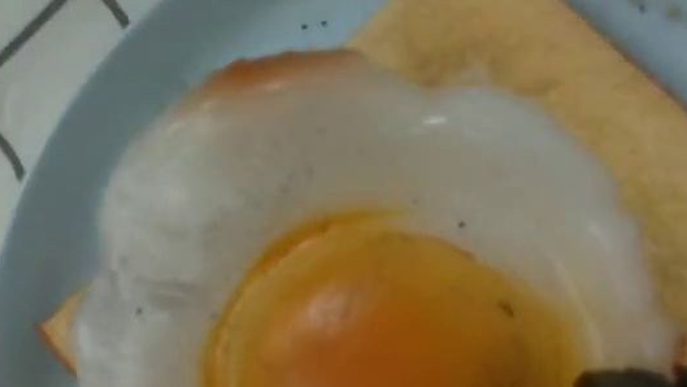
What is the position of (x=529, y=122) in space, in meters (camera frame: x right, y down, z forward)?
(0.020, -0.008, 0.133)

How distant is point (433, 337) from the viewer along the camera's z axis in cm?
12.6

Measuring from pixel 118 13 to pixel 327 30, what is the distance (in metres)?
0.051

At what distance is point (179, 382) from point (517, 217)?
0.041 metres

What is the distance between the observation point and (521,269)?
0.131 m

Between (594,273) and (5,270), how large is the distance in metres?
0.153

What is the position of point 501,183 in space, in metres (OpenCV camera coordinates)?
(0.017, -0.001, 0.132)

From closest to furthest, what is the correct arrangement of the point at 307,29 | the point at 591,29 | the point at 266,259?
the point at 266,259 < the point at 591,29 < the point at 307,29

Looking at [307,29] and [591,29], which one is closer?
[591,29]

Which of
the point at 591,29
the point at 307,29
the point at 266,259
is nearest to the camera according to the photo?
the point at 266,259

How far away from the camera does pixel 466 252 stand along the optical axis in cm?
13.1

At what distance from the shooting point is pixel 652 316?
0.436 ft

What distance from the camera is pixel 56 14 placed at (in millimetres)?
274

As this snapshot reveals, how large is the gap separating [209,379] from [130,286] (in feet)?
0.045

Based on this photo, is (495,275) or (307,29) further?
(307,29)

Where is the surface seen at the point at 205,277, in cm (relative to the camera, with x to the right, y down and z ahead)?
(-1.5, 0.9, 13.1)

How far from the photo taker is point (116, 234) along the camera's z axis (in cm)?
13.2

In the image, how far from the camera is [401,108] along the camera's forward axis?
13.2 cm

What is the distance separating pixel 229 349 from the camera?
12.9cm

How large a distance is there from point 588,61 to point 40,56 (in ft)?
0.412

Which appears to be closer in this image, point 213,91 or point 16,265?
point 213,91

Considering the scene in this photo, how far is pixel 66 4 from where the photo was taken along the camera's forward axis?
0.274 meters
